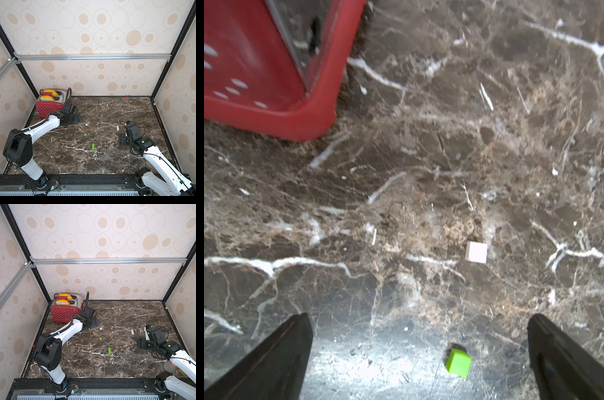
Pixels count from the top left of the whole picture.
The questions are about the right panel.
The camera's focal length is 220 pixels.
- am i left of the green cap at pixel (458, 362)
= Yes.
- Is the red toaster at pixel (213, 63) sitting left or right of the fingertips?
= left
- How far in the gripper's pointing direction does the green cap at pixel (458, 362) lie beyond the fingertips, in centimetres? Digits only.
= 5.3
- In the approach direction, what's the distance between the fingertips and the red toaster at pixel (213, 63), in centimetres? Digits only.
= 4.8
